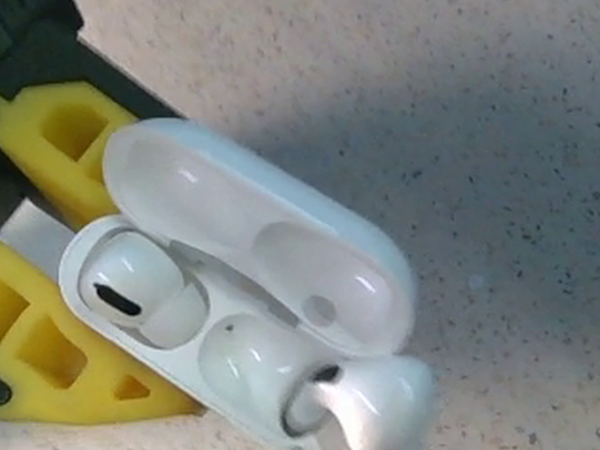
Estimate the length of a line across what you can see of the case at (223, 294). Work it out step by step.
Real size ~ 4.1 cm
Edges: (170, 380), (296, 179)
Size in the image = sqrt((296 - 170)**2 + (380 - 179)**2) = 237 px
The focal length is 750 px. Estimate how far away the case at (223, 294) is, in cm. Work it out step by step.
Depth = focal length * real size / size in the image = 750 * 4.1 / 237 = 13.0 cm
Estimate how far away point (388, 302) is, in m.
0.12
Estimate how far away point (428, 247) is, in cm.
35.3
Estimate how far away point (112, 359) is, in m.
0.14
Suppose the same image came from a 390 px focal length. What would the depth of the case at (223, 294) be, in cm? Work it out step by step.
Depth = focal length * real size / size in the image = 390 * 4.1 / 237 = 6.7 cm
